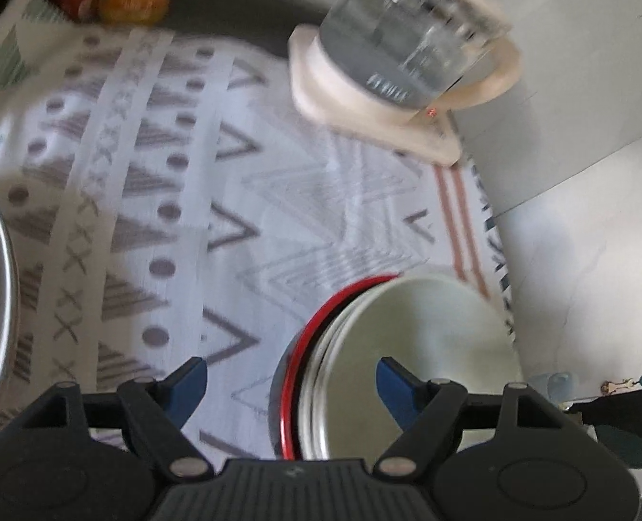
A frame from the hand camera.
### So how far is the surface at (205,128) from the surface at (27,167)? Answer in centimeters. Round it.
15 centimeters

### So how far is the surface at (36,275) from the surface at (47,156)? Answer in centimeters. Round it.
10 centimeters

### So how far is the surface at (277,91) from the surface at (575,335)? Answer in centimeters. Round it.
91 centimeters

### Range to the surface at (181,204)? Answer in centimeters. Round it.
25 centimeters

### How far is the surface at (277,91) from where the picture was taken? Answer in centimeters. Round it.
33 centimeters

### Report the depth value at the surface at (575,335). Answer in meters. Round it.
0.75 meters

